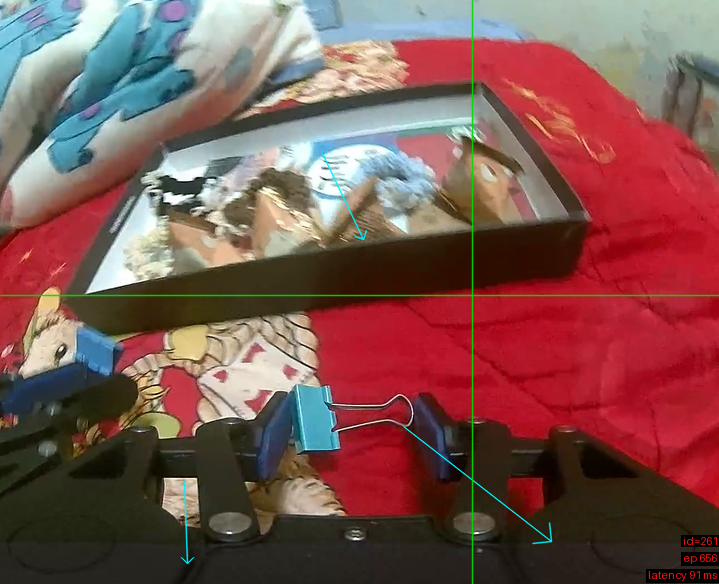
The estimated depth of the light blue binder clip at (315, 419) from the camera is 134 millimetres.
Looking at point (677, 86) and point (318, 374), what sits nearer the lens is point (318, 374).
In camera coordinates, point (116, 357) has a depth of 161 millimetres.
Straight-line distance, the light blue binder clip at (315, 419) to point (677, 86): 1603 millimetres.
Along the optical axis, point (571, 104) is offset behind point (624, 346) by 206 millimetres.
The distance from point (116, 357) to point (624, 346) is 240 millimetres.
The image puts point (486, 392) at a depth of 177 millimetres.
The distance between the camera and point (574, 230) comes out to 192 millimetres.
